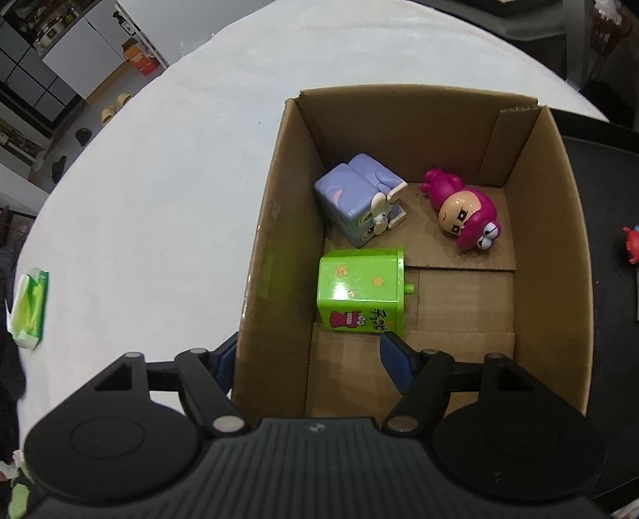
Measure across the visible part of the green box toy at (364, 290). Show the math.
Physical size ~ 4.8 cm
Edge pixels: (363, 331), (367, 249)
Apparent size = sqrt((367 - 363)**2 + (331 - 249)**2) = 82 px
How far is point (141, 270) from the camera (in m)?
0.278
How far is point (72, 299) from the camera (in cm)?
31.3
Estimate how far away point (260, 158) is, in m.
0.276
